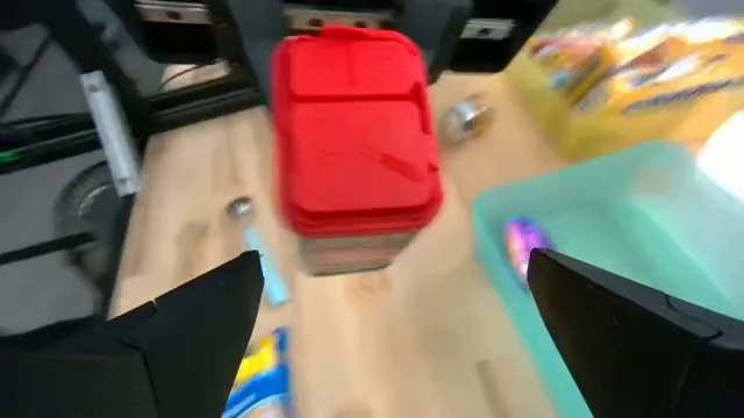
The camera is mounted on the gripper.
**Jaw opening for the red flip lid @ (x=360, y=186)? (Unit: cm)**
4.3 cm

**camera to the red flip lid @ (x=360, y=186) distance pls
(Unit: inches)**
4.0 in

